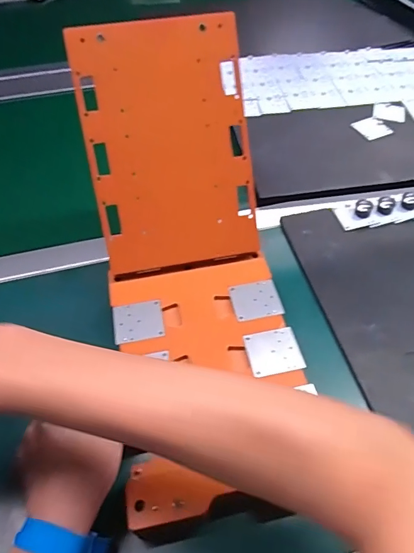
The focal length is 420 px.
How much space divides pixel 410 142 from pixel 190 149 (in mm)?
377

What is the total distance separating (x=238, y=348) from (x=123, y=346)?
0.357ft

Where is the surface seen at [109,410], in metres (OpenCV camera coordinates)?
(-0.054, 0.074, 0.230)

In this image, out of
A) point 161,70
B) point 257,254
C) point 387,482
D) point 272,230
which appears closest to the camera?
point 387,482

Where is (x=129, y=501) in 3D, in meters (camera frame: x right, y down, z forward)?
(-0.058, 0.169, 0.312)

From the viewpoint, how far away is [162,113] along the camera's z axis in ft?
1.309

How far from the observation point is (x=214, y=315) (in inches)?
16.33

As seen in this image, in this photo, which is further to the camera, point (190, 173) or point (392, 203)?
point (392, 203)

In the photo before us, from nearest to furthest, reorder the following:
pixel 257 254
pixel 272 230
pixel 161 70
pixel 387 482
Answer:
pixel 387 482
pixel 161 70
pixel 257 254
pixel 272 230

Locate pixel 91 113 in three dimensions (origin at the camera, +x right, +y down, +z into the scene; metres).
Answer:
(-0.110, -0.154, 0.395)

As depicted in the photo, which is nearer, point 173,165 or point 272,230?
point 173,165

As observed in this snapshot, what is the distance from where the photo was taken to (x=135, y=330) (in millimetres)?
405

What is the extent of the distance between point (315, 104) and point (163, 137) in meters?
0.368

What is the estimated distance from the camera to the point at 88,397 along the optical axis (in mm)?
229

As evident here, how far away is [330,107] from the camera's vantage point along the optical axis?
0.667m

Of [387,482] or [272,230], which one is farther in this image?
[272,230]

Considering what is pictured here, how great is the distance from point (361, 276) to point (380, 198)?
0.119 meters

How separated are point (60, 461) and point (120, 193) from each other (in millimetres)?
244

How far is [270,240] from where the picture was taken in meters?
0.513

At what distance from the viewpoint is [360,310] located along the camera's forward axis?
0.458 meters

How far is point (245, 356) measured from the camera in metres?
0.389

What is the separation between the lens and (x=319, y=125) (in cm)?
62.9

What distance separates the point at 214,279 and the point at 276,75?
451 mm
